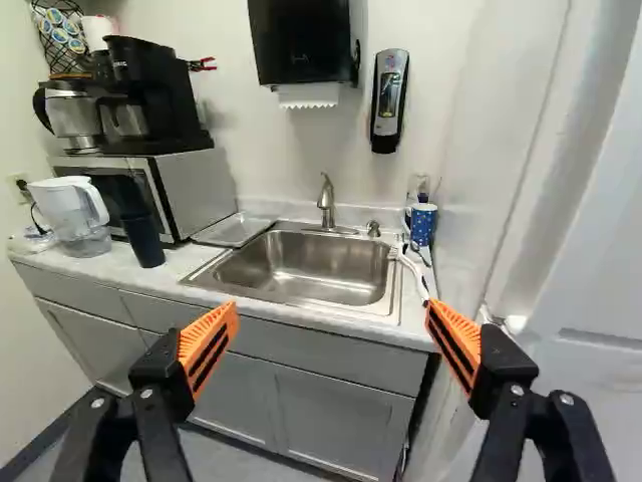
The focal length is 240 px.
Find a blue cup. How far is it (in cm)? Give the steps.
Location: (422, 211)
Endpoints: (422, 245), (424, 203)
Apparent size = √((424 − 422)² + (245 − 203)²) = 42 px
Actual size ≈ 14.3 cm
Distance from the camera = focal length × actual size / apparent size = 240 × 14.3 / 42 = 81.7 cm
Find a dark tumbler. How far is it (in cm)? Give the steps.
Location: (141, 231)
Endpoints: (136, 217), (153, 267)
Apparent size = √((153 − 136)² + (267 − 217)²) = 53 px
Actual size ≈ 15.6 cm
Distance from the camera = focal length × actual size / apparent size = 240 × 15.6 / 53 = 70.6 cm
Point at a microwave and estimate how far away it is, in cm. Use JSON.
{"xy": [186, 190], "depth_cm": 83.4}
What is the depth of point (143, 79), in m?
0.661
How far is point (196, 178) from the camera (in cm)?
86.8
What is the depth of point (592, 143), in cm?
17.4
